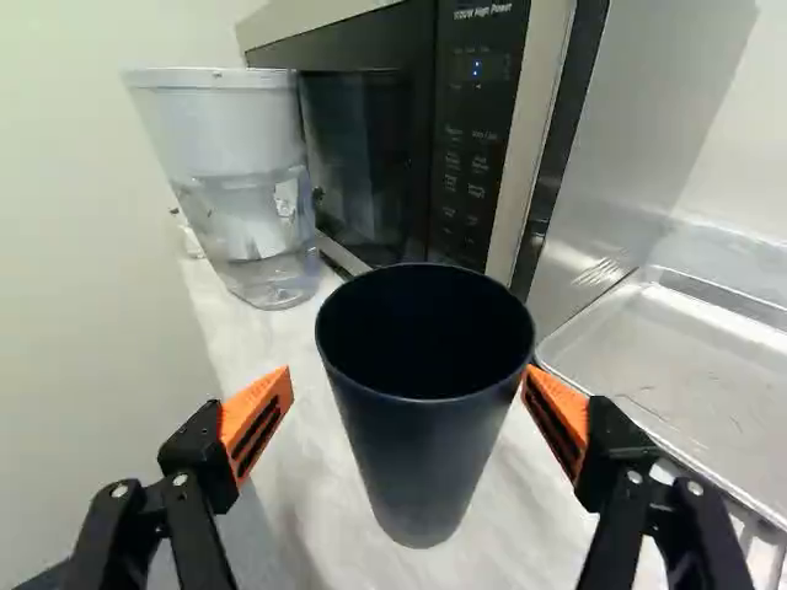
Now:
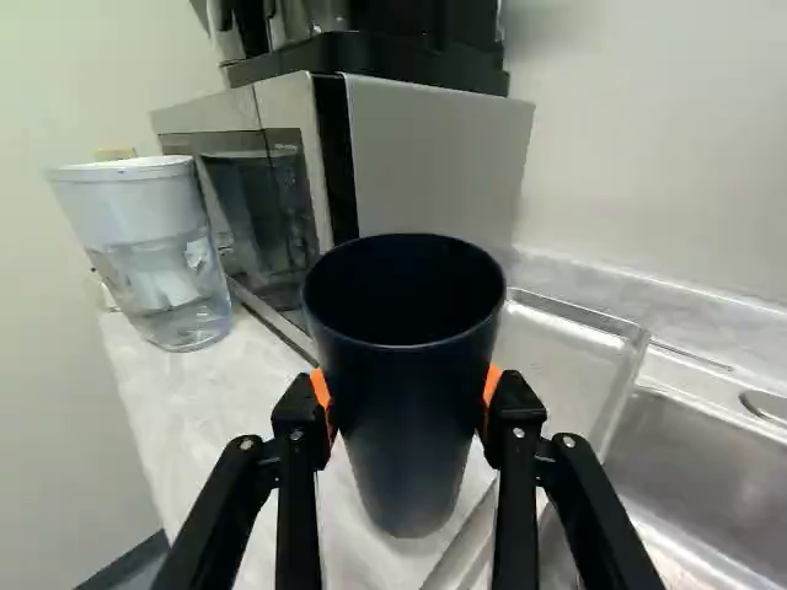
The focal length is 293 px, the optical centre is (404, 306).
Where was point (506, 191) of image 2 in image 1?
[699, 130]
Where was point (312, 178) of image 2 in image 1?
[531, 60]
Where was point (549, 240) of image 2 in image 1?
[722, 206]
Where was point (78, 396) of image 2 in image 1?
[157, 340]
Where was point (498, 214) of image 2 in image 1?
[681, 163]
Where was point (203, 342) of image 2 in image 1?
[290, 301]
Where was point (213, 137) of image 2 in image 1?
[329, 30]
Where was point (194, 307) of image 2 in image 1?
[284, 261]
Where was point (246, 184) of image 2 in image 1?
[372, 98]
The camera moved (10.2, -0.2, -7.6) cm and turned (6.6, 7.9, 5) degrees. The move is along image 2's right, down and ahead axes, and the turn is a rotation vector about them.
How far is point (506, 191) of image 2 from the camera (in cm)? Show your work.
In image 1: (699, 130)
Lens distortion: too large to triangulate
Depth by eye: about 44.0 cm
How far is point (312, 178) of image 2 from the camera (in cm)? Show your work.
In image 1: (531, 60)
Lens distortion: small
Without the rotation = (531, 60) rotated by (-6.6, -7.9, -5) degrees = (460, 114)
Disparity in x = 460 - 312 = 148 px
Pixels from centre = 460 - 404 = 56 px
Depth = (focal length * move right - pixels from centre * move ahead) / disparity = (293 * 10.2 - 56 * (-7.6)) / 148 = (2988.6 - (-425.6)) / 148 = 3414.2 / 148 = 23.1 cm
